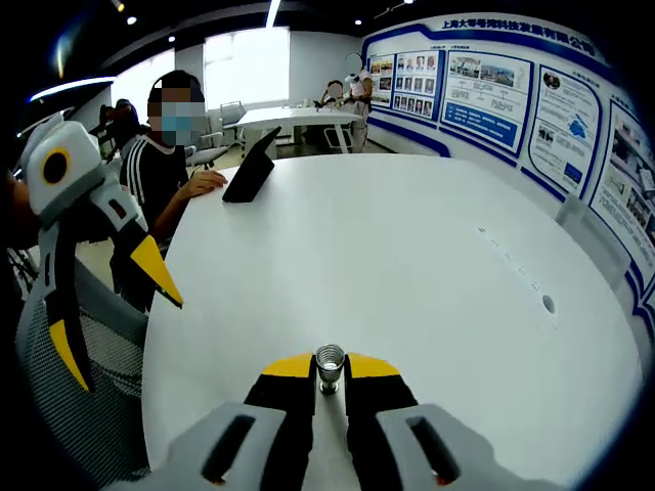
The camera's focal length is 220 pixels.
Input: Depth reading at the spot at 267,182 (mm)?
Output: 489mm
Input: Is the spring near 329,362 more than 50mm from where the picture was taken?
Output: Yes
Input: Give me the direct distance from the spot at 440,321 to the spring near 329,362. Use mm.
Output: 167mm
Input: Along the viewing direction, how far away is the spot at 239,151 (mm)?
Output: 3381mm
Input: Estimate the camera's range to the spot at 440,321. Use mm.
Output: 221mm
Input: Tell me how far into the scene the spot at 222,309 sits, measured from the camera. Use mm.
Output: 225mm
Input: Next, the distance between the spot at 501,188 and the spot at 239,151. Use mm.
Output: 3949mm
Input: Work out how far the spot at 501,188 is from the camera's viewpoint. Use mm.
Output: 614mm
